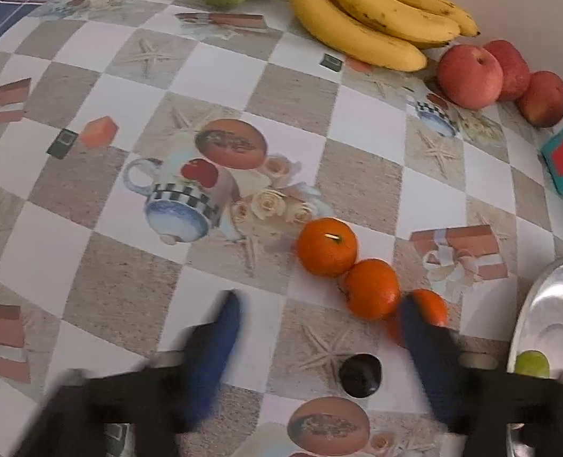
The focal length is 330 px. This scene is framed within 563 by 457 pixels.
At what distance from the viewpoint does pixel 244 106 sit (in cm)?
23.9

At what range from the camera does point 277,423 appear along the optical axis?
16.9 centimetres

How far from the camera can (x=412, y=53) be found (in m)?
0.266

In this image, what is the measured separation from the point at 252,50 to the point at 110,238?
0.199m

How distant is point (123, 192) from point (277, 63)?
6.62 inches

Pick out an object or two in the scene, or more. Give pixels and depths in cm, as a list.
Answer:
- dark plum (359, 374): 17.0 cm

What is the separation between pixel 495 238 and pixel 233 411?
247 mm

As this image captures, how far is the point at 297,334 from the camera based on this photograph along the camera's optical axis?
191 millimetres

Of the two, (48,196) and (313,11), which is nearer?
(48,196)

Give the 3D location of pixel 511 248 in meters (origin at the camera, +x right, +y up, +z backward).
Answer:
(0.206, -0.021, -0.242)

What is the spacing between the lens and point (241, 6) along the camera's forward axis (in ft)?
0.947

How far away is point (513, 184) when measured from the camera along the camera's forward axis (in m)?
0.270

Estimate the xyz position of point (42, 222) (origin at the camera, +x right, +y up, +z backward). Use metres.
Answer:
(-0.166, 0.002, -0.181)

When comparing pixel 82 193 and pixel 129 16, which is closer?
pixel 82 193

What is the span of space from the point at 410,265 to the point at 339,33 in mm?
218

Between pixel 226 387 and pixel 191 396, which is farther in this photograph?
pixel 226 387

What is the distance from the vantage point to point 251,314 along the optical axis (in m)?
0.191

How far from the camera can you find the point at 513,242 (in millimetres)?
244
